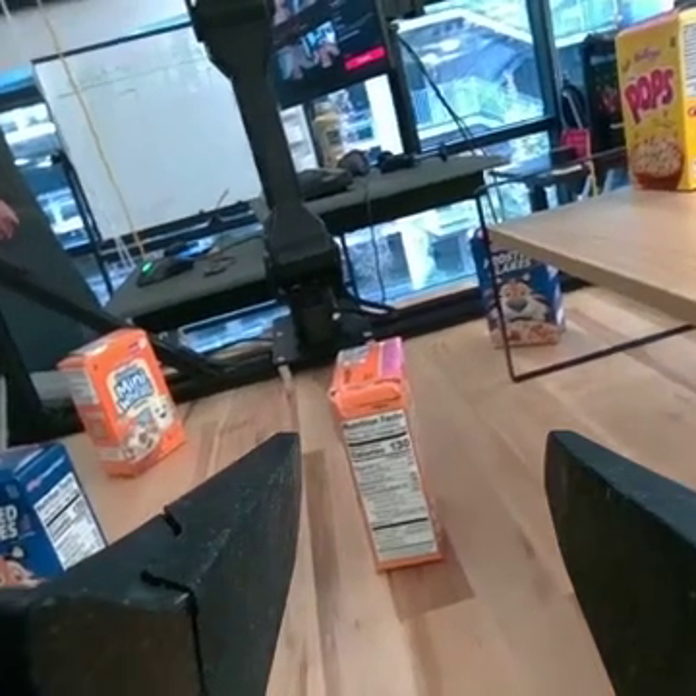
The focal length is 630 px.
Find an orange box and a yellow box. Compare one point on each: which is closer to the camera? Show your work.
Orange box: at (113, 370), depth ≈ 57.6 cm
Yellow box: at (675, 70), depth ≈ 44.2 cm
Comparison: 44.2 < 57.6
Closer: yellow box
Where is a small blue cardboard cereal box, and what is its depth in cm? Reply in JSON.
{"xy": [4, 503], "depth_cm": 34.7}
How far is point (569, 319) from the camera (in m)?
0.698
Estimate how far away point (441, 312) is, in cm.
79.8
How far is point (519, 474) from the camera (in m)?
0.443
